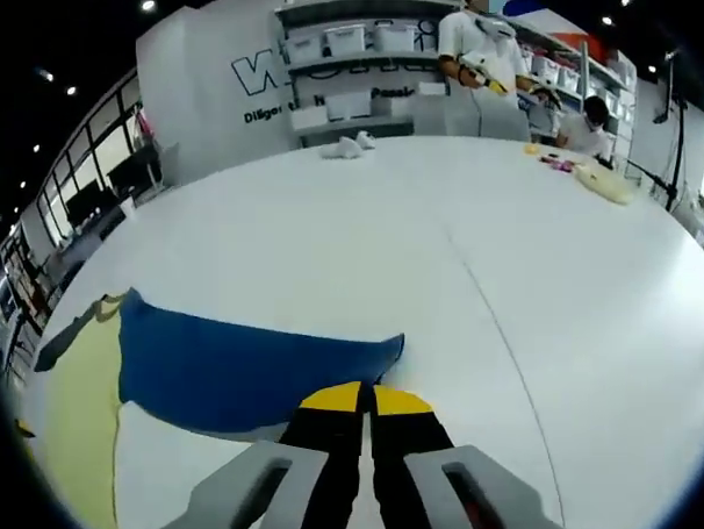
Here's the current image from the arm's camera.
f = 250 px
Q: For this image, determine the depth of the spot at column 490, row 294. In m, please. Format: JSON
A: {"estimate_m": 0.216}
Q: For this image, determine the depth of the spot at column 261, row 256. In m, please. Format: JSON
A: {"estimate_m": 0.319}
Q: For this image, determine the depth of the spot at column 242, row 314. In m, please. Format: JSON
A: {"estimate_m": 0.242}
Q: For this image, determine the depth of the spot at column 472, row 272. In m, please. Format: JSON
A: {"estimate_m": 0.243}
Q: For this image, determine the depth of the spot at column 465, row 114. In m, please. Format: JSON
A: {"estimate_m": 0.808}
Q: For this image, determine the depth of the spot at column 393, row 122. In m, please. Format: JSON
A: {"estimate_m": 1.699}
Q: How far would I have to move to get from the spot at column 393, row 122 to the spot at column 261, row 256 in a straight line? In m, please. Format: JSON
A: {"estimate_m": 1.826}
